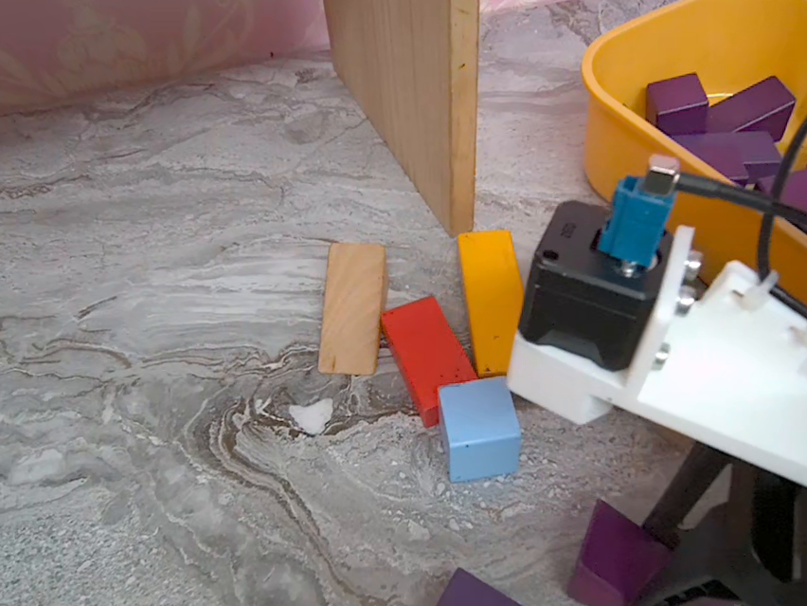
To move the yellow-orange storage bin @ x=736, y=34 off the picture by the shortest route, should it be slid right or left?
right
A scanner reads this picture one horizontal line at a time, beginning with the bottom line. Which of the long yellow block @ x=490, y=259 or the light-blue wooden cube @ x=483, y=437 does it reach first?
the light-blue wooden cube
